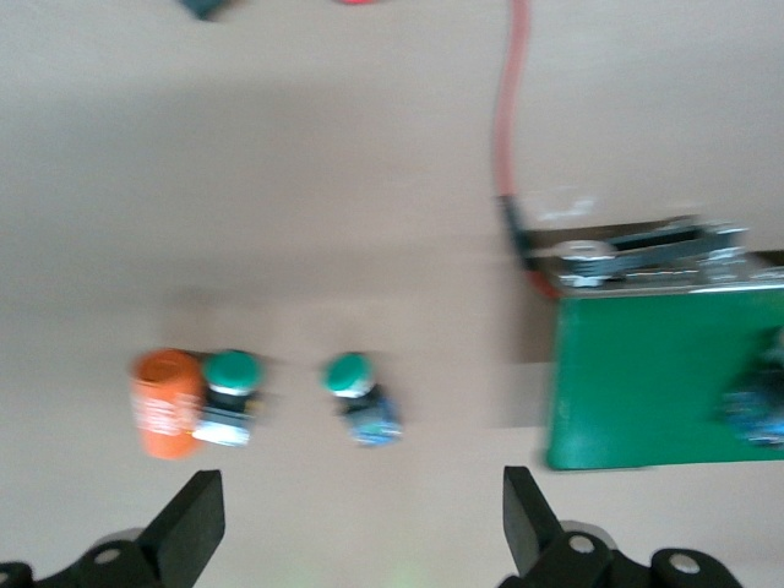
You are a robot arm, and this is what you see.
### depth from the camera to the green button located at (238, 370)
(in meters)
0.370 metres.

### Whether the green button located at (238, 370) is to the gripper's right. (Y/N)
N.

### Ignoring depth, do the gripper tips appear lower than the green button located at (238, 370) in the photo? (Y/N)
Y.

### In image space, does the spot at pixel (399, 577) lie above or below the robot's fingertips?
Below.

